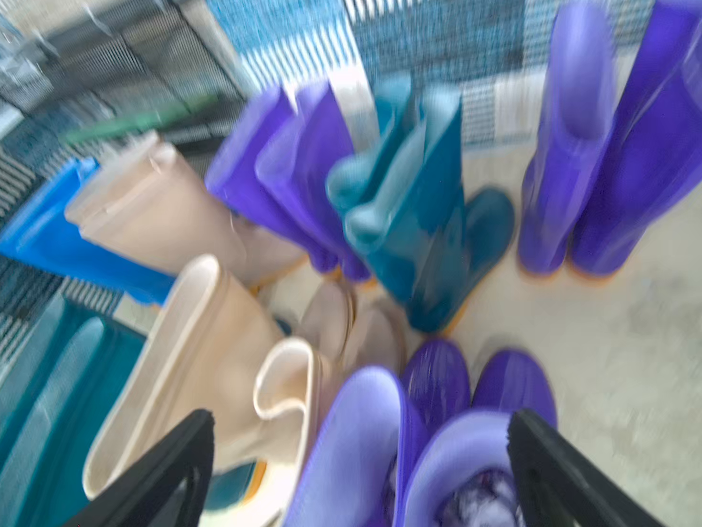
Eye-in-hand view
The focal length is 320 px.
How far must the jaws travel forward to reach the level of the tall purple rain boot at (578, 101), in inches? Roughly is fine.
8 inches
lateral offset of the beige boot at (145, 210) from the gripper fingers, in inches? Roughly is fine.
Left by 11 inches
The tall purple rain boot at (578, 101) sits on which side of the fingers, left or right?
Right
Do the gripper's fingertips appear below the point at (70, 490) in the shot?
No
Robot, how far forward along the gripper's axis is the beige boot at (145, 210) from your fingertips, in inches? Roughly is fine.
13 inches
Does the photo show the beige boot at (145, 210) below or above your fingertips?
Above
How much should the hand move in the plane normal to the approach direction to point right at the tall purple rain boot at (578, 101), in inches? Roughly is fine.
Right by 7 inches, up by 3 inches
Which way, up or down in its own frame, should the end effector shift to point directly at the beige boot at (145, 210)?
Down
